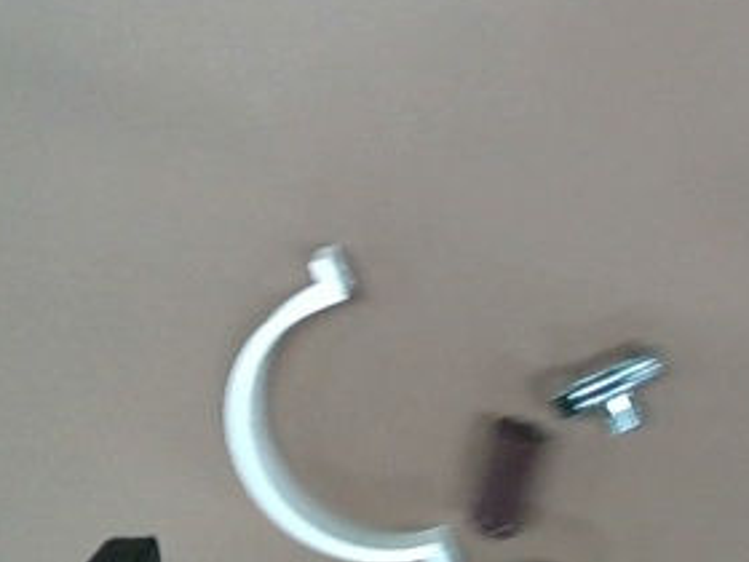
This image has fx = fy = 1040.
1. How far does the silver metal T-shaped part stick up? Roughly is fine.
2 centimetres
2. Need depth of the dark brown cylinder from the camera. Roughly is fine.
57 centimetres
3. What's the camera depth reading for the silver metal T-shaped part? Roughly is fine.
56 centimetres
